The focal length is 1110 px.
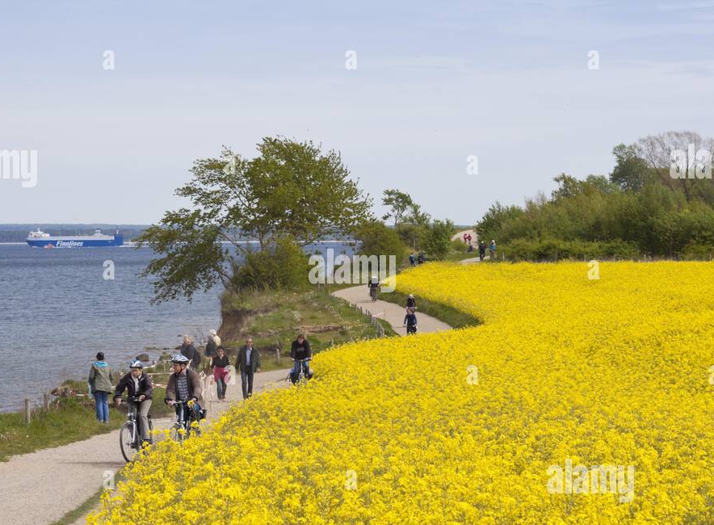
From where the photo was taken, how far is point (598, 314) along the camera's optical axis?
3943 centimetres

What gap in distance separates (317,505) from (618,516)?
3.33 meters

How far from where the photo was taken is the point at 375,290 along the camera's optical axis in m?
61.6

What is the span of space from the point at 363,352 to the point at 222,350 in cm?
526

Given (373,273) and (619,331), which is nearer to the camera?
(619,331)

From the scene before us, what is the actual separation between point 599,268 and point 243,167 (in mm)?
25677

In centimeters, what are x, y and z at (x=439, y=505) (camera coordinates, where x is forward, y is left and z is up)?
(1225, -92, -270)

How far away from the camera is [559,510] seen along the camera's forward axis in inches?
486

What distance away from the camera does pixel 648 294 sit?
4801cm

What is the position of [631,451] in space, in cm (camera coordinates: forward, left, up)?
(1558, -387, -266)

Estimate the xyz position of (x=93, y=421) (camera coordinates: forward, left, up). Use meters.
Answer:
(25.93, 6.20, -3.73)

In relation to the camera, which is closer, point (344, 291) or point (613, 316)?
point (613, 316)

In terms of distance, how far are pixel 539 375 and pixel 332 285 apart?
5127cm

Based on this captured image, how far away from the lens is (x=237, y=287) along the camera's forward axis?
68.2 m

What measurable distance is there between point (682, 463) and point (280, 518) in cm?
601

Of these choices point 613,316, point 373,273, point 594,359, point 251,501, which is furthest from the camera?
point 373,273

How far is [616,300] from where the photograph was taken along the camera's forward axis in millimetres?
46146

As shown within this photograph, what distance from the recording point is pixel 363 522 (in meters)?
11.9

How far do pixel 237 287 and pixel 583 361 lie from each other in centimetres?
4239

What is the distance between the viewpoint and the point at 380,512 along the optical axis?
11.9m

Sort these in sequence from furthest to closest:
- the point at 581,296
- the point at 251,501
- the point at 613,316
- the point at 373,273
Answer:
the point at 373,273 → the point at 581,296 → the point at 613,316 → the point at 251,501

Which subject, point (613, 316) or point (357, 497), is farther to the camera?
point (613, 316)

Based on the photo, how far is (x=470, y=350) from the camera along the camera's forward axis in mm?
30377
